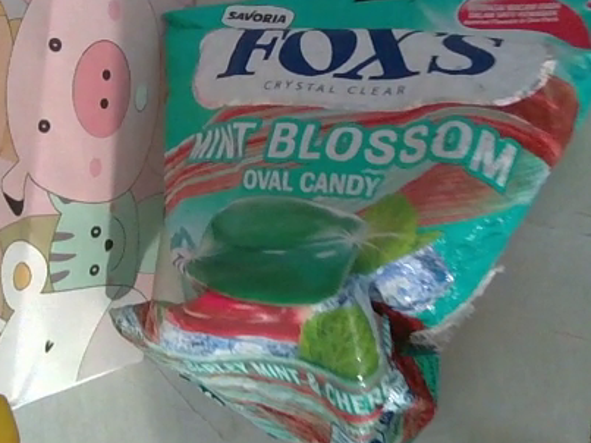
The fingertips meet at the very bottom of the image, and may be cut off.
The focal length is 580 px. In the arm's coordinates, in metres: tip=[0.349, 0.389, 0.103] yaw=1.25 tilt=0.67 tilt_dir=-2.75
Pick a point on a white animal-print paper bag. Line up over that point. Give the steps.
White animal-print paper bag: at (6, 147)
Going straight down, the gripper lands at: (362, 382)
Gap right in the picture ≈ -0.095 m
Gap up in the picture ≈ 0.053 m
Picture right, in the arm's axes = (cos(yaw), sin(yaw)) = (cos(1.25), sin(1.25)) = (0.315, 0.949)
Picture up, in the arm's axes = (-sin(yaw), cos(yaw)) = (-0.949, 0.315)
Move = gap right * picture right + gap up * picture up = -0.095 * (0.315, 0.949) + 0.053 * (-0.949, 0.315) = (-0.080, -0.073) m
New position = tip + move = (0.349, 0.389) + (-0.080, -0.073) = (0.269, 0.316) m
Distance to move = sqrt((-0.080)^2 + (-0.073)^2) = 0.108 m
Lined up to begin with (within 0.02 m)? 0.108 >= 0.02, so no
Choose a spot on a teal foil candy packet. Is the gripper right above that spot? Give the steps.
Teal foil candy packet: at (343, 219)
Going straight down, the gripper lands at: (362, 382)
Gap right in the picture ≈ -0.003 m
Gap up in the picture ≈ 0.033 m
Picture right, in the arm's axes = (cos(yaw), sin(yaw)) = (cos(1.25), sin(1.25)) = (0.315, 0.949)
Picture up, in the arm's axes = (-sin(yaw), cos(yaw)) = (-0.949, 0.315)
Move = gap right * picture right + gap up * picture up = -0.003 * (0.315, 0.949) + 0.033 * (-0.949, 0.315) = (-0.032, 0.008) m
New position = tip + move = (0.349, 0.389) + (-0.032, 0.008) = (0.317, 0.397) m
Distance to move = sqrt((-0.032)^2 + 0.008^2) = 0.033 m
Lined up (within 0.02 m)? 0.033 >= 0.02, so no
